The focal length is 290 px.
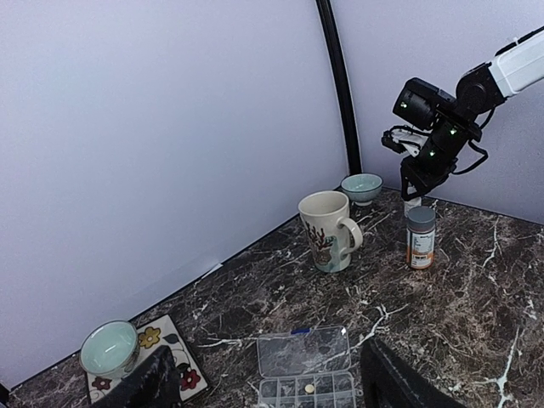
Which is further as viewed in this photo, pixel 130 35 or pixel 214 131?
pixel 214 131

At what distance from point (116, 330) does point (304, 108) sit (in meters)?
0.692

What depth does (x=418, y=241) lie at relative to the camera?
0.455m

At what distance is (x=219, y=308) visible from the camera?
0.535 metres

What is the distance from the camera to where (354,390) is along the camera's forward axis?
32.0 centimetres

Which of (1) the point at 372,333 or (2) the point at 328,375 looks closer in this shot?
(2) the point at 328,375

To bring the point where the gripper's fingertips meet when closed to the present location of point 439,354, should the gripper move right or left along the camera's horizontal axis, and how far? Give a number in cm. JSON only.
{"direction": "right", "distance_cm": 24.3}

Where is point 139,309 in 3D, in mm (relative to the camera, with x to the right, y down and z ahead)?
(-280, 235, 584)

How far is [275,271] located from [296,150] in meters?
0.342

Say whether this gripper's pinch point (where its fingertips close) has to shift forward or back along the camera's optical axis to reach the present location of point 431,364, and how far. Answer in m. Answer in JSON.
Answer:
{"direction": "forward", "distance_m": 0.224}

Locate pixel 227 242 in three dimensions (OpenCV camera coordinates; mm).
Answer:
(-91, 91, 696)

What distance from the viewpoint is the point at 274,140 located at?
72.2 cm

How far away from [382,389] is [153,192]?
1.827 feet

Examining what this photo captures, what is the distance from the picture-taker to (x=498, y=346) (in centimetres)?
29.0

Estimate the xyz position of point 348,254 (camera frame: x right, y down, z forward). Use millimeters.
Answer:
(163, 96, 544)

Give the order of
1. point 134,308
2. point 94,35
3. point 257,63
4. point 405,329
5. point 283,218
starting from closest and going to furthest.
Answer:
point 405,329, point 94,35, point 134,308, point 257,63, point 283,218

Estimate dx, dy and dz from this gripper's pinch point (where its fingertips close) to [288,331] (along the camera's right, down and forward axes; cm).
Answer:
(3.6, 15.3, 35.6)

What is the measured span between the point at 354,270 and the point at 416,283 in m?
0.123

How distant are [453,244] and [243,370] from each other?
46.7 cm

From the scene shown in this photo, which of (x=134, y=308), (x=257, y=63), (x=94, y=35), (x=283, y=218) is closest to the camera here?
(x=94, y=35)

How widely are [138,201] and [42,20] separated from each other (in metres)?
0.410

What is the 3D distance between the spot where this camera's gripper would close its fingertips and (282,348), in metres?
0.369

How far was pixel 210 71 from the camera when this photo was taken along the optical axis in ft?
1.900

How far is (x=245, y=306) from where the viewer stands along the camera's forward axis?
0.524 meters

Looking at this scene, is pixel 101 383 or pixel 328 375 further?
pixel 101 383

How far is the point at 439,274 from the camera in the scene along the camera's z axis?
455 millimetres

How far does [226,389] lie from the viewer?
1.212ft
